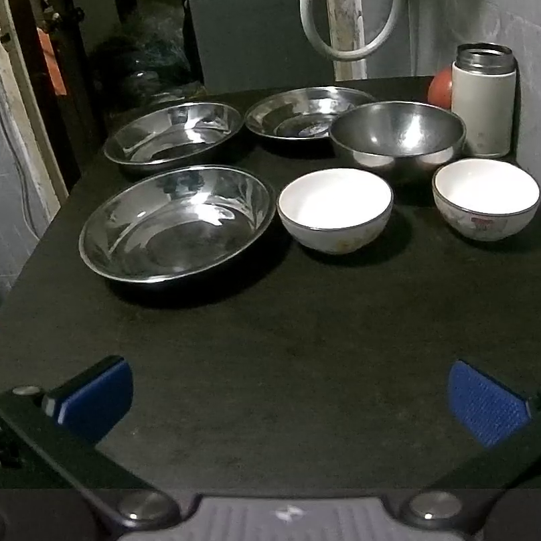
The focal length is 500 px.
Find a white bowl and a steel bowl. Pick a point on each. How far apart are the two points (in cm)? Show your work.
White bowl: pixel (331, 209), depth ~ 40.9 cm
Steel bowl: pixel (171, 227), depth ~ 42.3 cm
Gap across the image ~ 13.8 cm
Depth gap = 42.3 - 40.9 = 1.4 cm
Total distance = sqrt(gap across the image**2 + depth gap**2) = sqrt(13.8**2 + 1.4**2) = 13.9 cm
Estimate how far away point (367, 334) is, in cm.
31.4
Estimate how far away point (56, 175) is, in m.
1.12
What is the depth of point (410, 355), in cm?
29.5
